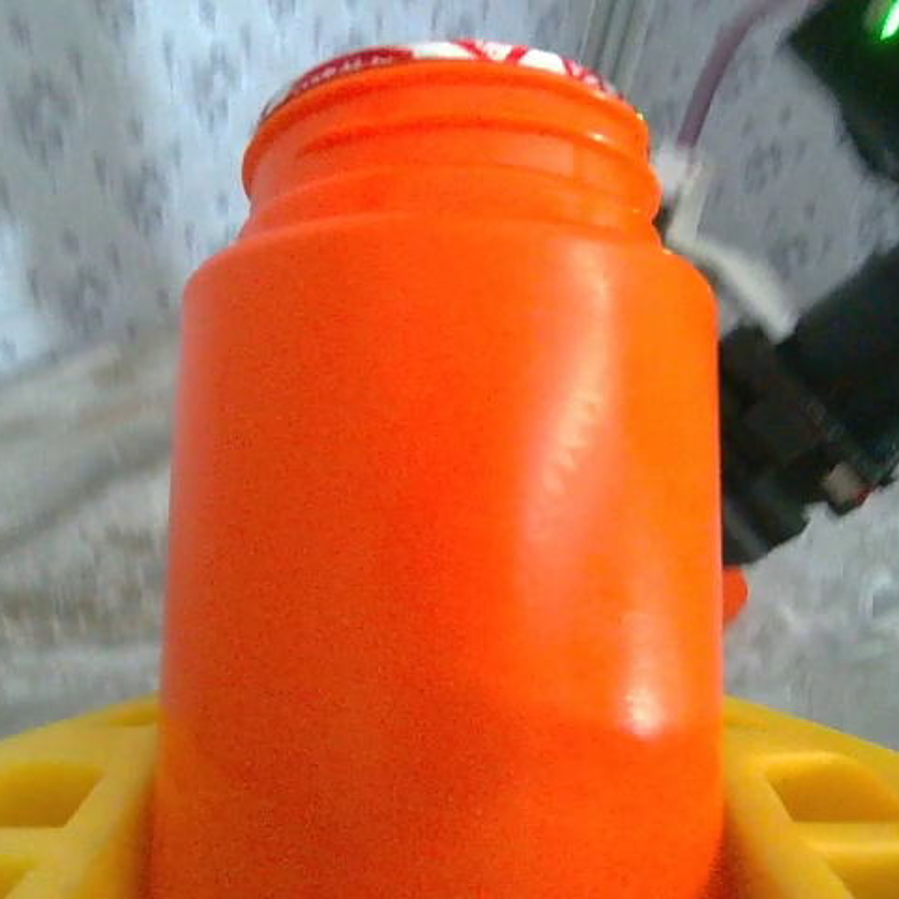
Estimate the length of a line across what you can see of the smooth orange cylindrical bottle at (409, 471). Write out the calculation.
Actual size ≈ 4.9 cm
Endpoints: (175, 471), (718, 471)
Apparent size = 718 − 175 = 543 px
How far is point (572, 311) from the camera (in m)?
0.056
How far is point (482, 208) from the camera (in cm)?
5.8
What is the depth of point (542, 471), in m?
0.055
